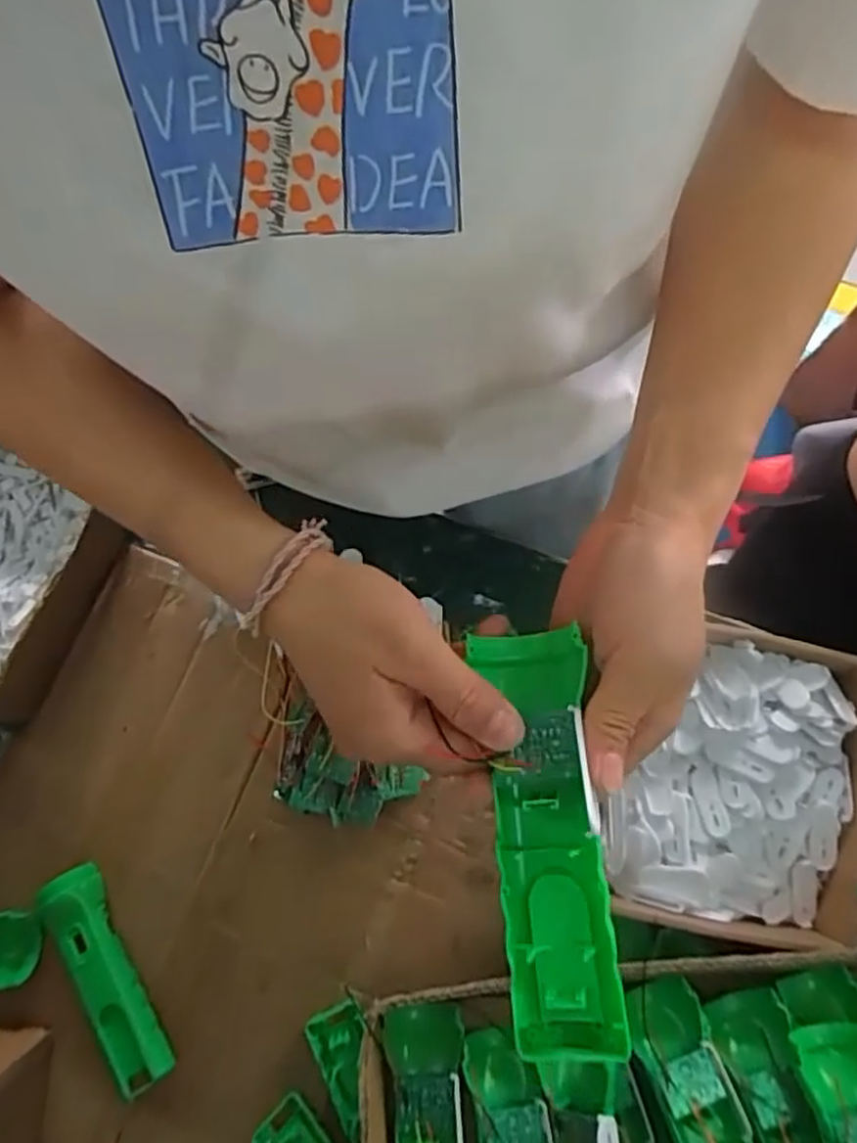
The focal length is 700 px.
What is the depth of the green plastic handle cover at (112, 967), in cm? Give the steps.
Edges: (61, 874), (155, 1081)
Actual size ≈ 17.3 cm
Size in the image = √((155 - 61)² + (1081 - 874)²) = 227 px
Distance from the camera = focal length · actual size / size in the image = 700 · 17.3 / 227 = 53.3 cm
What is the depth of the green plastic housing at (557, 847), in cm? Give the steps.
Edges: (524, 635), (571, 1061)
Actual size ≈ 17.2 cm
Size in the image = √((571 - 524)² + (1061 - 635)²) = 429 px
Distance from the camera = focal length · actual size / size in the image = 700 · 17.2 / 429 = 28.1 cm
